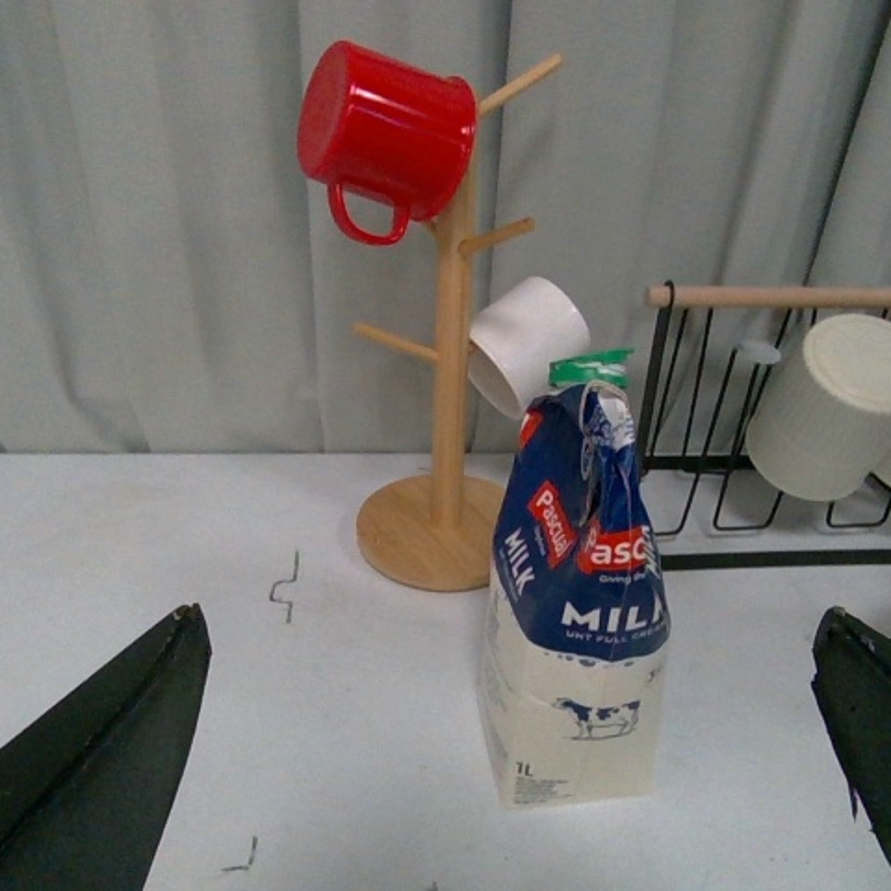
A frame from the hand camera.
what correction lines the end effector up with the cup at (387, 129)? horizontal and vertical
In m, please. Digits only. Count right and down as positive. -> (-0.029, -0.029)
